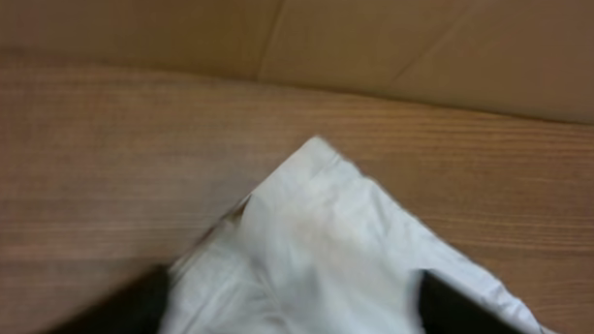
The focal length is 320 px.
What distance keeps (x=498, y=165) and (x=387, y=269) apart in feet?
0.68

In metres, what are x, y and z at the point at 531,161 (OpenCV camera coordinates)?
(0.295, -0.007, 0.393)

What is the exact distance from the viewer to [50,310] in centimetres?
20.5

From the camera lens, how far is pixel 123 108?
266mm

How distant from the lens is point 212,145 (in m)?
0.28

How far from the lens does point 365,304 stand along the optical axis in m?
0.27

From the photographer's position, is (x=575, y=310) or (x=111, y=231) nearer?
(x=111, y=231)

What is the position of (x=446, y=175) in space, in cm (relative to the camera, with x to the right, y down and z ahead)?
(16.3, 1.0, 34.3)

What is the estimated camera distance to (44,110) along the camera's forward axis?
0.25 m

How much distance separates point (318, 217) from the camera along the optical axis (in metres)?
0.28

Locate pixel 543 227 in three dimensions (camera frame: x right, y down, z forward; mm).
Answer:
(284, 71, 359)

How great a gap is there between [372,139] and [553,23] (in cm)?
17.4

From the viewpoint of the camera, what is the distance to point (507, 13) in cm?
24.0

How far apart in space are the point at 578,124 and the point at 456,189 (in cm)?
26.7

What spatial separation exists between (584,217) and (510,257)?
145 millimetres

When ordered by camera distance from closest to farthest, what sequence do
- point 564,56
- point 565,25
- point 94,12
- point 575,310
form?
point 94,12
point 565,25
point 564,56
point 575,310

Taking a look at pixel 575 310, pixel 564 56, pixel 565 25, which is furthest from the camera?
pixel 575 310

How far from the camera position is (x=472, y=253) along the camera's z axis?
0.32 meters

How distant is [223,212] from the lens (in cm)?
26.1

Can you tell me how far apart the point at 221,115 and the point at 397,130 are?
0.619 ft

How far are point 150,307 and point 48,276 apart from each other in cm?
19.3

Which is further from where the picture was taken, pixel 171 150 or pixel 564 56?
pixel 564 56

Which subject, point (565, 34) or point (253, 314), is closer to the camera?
point (253, 314)
